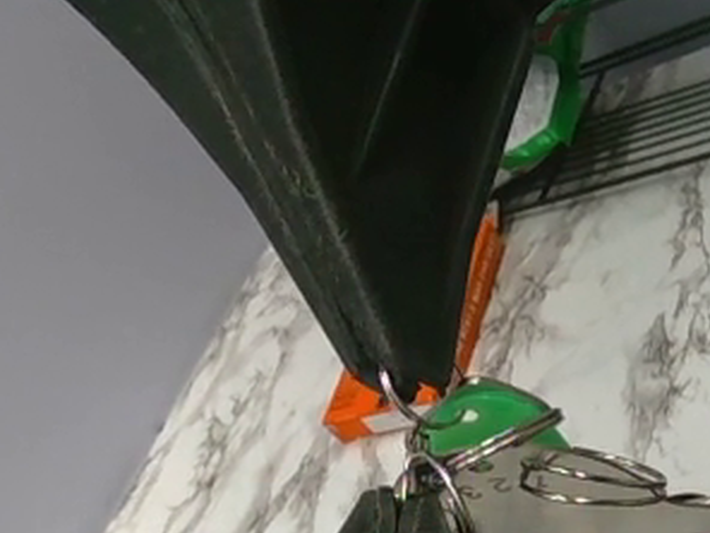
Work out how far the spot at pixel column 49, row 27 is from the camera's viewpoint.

approx. 906 millimeters

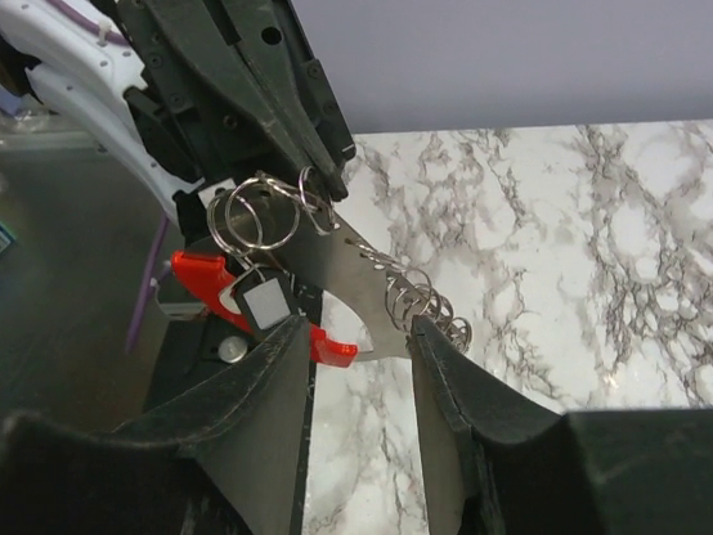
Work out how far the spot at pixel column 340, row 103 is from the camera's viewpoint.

approx. 717 millimeters

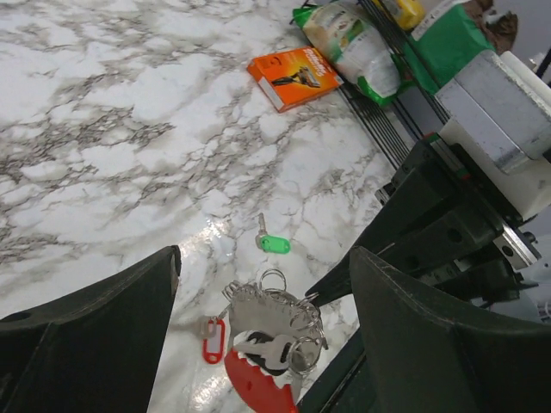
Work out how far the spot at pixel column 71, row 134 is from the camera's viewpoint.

approx. 377 millimeters

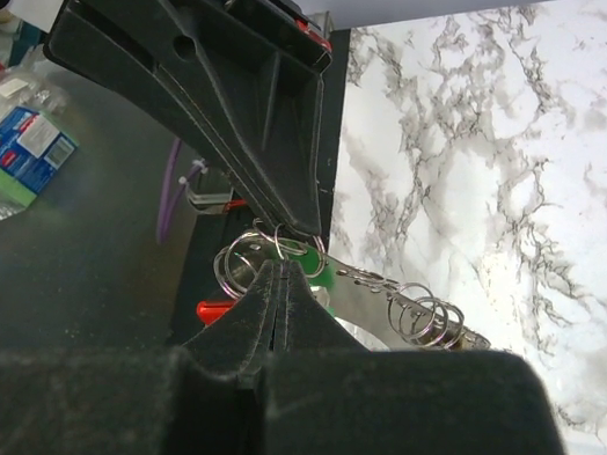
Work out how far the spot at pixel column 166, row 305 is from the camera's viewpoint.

approx. 497 millimeters

